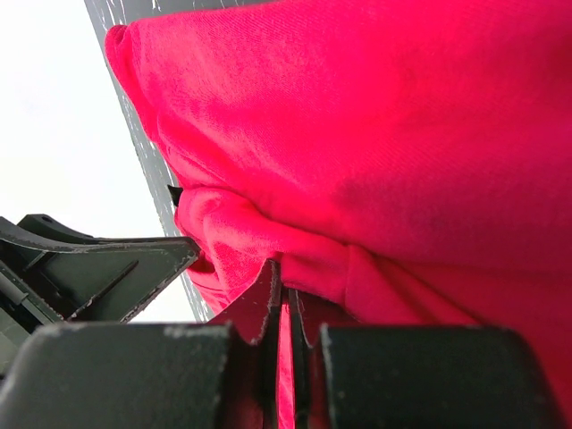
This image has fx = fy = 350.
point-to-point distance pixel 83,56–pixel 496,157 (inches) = 18.4
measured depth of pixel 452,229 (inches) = 2.8
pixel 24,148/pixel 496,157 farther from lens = pixel 24,148
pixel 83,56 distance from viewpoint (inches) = 15.7
